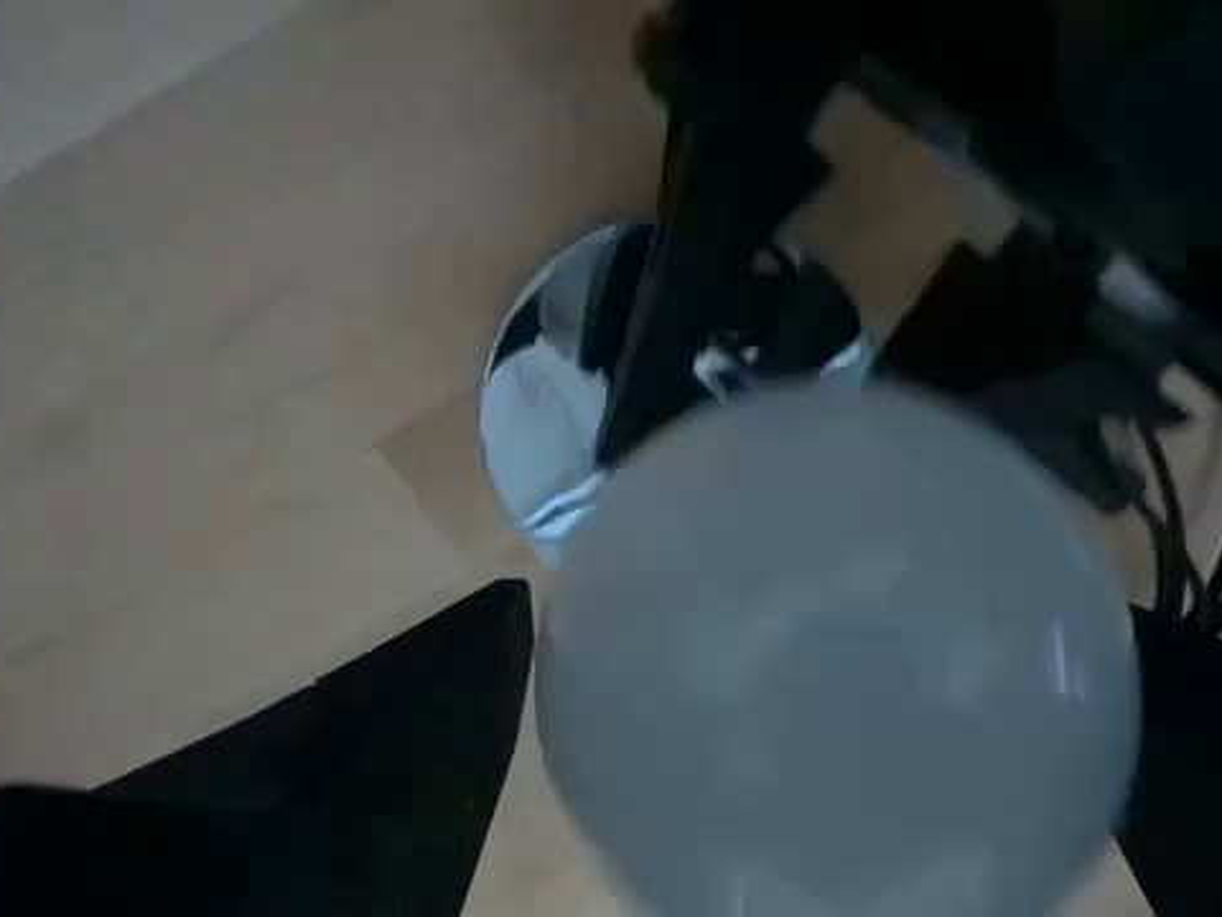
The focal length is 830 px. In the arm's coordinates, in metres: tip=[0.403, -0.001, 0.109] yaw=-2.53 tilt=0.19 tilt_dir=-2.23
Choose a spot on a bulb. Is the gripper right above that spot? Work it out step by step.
Bulb: pixel (841, 678)
Spot straight below the gripper: (780, 603)
Gap right in the picture ≈ -0.003 m
Gap up in the picture ≈ 0.008 m, after correcting for the viewing angle (in raw pixels, the point is below the landing spot)
Picture right, in the arm's axes = (cos(yaw), sin(yaw)) = (cos(-2.53), sin(-2.53)) = (-0.819, -0.574)
Picture up, in the arm's axes = (-sin(yaw), cos(yaw)) = (0.574, -0.819)
Move = gap right × picture right + gap up × picture up = -0.003 × (-0.819, -0.574) + 0.008 × (0.574, -0.819) = (0.007, -0.005) m
Target = tip + move = (0.403, -0.001) + (0.007, -0.005) = (0.410, -0.006) m
Distance to move = √(0.007² + (-0.005)²) = 0.009 m
Lined up (within 0.02 m)? 0.009 < 0.02, so yes
